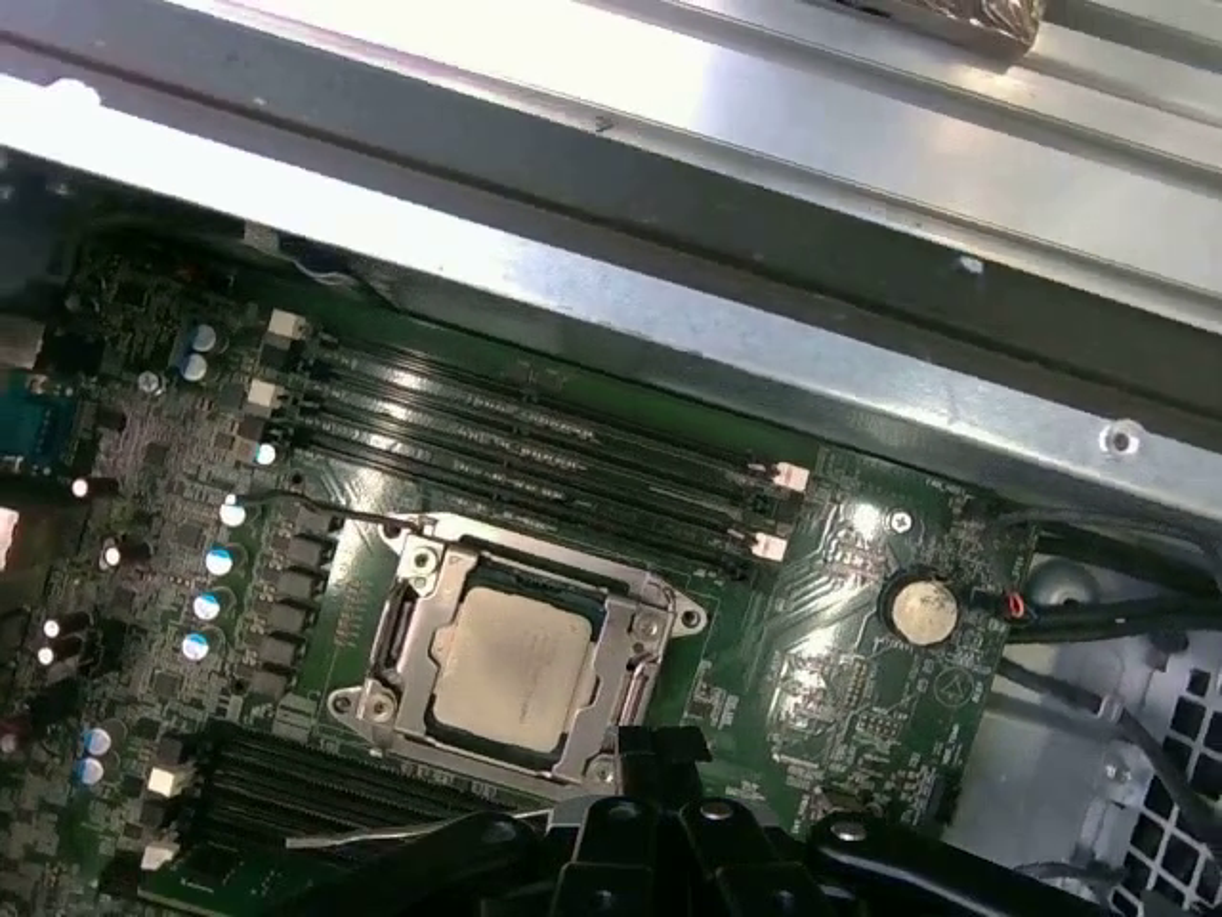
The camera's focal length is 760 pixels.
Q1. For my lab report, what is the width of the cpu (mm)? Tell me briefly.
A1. The physical width of the cpu comes out to 44 millimetres.

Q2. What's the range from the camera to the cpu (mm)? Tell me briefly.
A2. In camera coordinates, the cpu has a depth of 226 millimetres.

